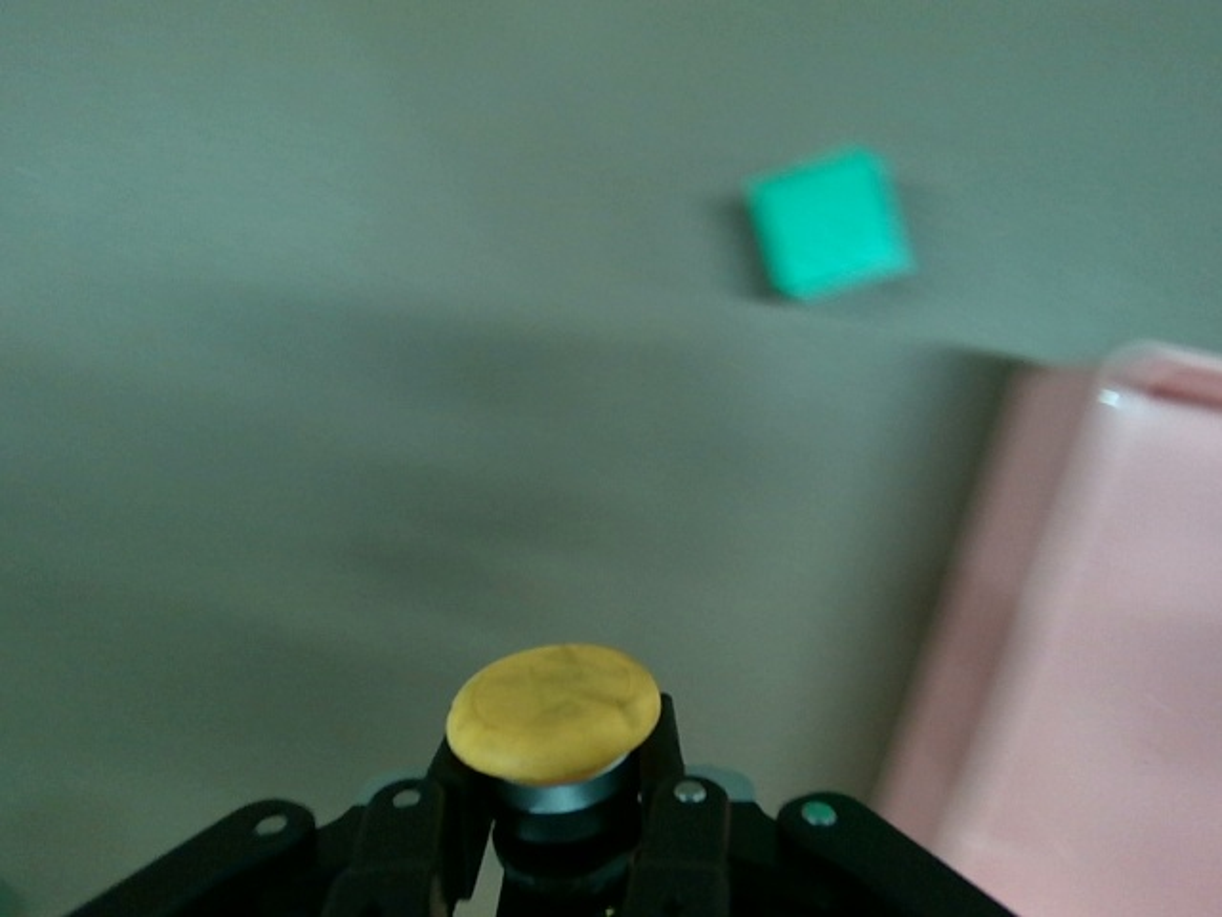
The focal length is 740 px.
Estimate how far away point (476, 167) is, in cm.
36.2
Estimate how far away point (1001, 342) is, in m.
0.344
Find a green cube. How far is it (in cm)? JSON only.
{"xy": [825, 214], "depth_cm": 30.2}
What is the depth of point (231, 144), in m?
0.376
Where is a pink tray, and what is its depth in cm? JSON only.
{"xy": [1054, 768], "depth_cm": 37.5}
